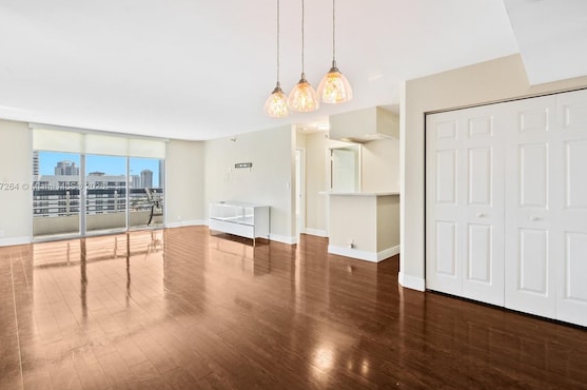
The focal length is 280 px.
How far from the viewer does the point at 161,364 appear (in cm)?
210

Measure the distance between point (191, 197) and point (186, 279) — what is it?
5.34 m

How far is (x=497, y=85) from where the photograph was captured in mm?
2780

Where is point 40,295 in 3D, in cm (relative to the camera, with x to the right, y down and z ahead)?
(-291, 116, 343)

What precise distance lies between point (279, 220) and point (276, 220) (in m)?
0.11

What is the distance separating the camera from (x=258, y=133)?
22.5 feet

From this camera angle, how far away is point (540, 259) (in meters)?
2.65

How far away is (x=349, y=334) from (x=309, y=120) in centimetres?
431

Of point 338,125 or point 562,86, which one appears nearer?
point 562,86

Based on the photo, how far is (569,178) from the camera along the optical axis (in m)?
2.47

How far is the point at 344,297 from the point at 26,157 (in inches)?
285

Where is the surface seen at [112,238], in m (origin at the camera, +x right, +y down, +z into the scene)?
(-4.23, 1.01, 6.82)

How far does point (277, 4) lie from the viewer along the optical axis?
2005 millimetres

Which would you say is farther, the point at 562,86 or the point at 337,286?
the point at 337,286

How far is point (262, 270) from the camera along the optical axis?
4.30 metres

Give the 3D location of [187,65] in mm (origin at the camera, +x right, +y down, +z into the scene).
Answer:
(-1192, -1464, 3177)

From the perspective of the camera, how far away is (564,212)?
2.51 meters

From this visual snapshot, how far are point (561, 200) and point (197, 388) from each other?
3427 millimetres

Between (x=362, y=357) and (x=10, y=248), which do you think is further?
(x=10, y=248)

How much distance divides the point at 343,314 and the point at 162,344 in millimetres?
1624

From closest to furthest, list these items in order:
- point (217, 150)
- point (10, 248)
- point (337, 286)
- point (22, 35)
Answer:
point (22, 35) → point (337, 286) → point (10, 248) → point (217, 150)

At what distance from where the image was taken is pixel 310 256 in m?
5.07

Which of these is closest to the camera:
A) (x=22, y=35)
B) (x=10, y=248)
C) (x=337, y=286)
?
(x=22, y=35)
